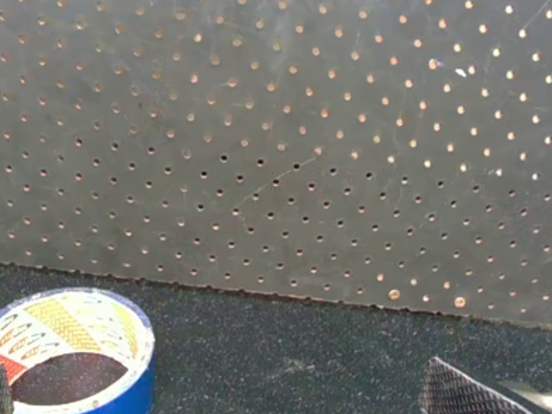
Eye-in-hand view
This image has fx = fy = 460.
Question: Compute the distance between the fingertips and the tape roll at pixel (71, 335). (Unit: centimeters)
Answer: about 20.8 centimeters

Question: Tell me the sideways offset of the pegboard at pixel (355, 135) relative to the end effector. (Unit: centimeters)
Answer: right by 9.0 centimeters

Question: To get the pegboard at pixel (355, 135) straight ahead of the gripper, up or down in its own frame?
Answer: down

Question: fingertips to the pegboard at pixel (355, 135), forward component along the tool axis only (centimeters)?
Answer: about 23.6 centimeters

